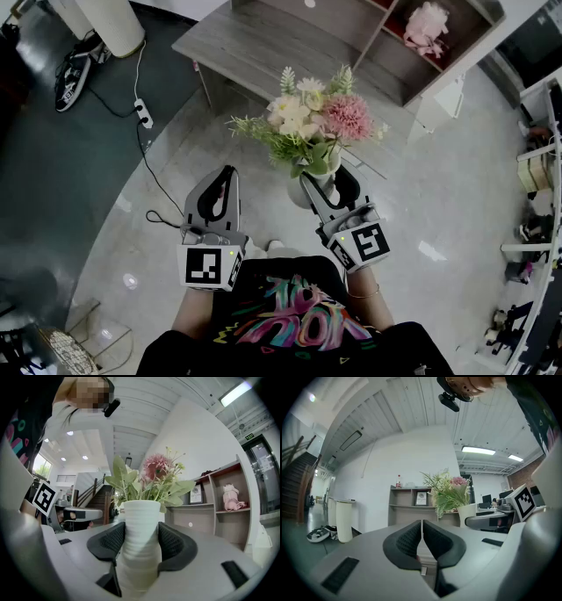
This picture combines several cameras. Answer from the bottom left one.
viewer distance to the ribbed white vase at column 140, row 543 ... 7cm
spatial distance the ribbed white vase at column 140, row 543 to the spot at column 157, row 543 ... 3cm
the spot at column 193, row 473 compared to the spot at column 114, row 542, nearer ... the spot at column 114, row 542
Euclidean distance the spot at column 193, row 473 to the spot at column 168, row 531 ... 31cm
